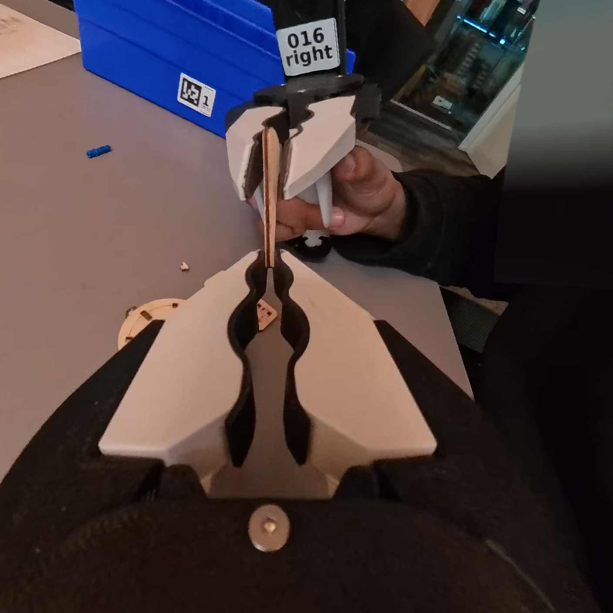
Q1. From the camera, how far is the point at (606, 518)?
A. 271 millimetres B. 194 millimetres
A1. B.

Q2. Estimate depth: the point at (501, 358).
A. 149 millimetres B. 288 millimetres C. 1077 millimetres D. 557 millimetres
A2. B.

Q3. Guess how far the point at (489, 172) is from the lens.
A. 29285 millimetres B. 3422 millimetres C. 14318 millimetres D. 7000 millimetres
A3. B.

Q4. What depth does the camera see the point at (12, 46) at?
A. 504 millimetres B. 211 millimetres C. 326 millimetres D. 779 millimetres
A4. C.

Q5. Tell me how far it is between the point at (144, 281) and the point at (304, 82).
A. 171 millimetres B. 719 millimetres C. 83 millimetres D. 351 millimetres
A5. A.

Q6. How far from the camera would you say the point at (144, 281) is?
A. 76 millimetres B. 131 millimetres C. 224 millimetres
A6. C.

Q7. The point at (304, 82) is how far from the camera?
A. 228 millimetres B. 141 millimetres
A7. A.

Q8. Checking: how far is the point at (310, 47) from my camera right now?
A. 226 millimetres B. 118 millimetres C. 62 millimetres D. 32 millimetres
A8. A.

